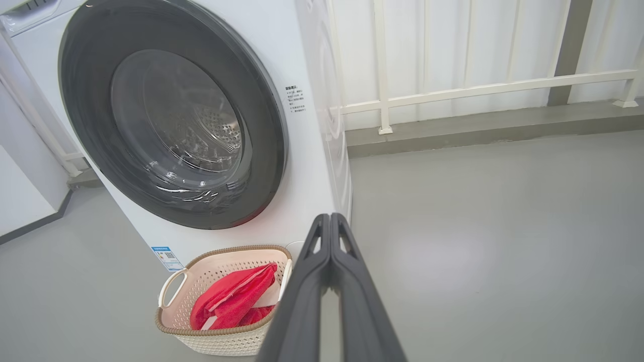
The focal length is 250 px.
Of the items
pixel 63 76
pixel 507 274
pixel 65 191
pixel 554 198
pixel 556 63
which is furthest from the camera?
pixel 65 191

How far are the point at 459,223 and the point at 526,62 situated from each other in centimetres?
104.6

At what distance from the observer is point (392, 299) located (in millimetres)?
625

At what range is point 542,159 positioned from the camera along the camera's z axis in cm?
101.5

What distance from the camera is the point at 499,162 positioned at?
1.063 metres

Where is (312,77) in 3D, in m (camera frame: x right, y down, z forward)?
(-0.014, -0.226, 0.450)

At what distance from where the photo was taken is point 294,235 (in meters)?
0.650

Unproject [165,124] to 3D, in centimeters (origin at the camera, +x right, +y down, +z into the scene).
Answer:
(-36.4, -18.0, 57.7)

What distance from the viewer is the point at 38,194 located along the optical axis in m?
1.435

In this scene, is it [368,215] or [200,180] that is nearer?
[200,180]

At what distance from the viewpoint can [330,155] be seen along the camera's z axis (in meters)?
0.578

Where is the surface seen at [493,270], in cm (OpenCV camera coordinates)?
(45.2, 18.1, 63.7)

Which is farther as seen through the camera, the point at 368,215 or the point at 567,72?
the point at 567,72

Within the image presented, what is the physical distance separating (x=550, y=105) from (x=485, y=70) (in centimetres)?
47.6

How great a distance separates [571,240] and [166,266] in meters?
1.231

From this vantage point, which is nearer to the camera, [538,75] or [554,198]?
[554,198]

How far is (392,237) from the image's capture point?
2.655 feet

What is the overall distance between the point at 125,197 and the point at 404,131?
4.163 ft

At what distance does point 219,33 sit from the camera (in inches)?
14.84

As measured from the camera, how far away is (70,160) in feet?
6.034

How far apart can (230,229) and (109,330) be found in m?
0.493

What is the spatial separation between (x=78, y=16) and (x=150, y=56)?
11.6 centimetres

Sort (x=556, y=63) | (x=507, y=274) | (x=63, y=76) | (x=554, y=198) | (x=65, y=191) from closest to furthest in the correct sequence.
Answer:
(x=63, y=76) < (x=507, y=274) < (x=554, y=198) < (x=556, y=63) < (x=65, y=191)
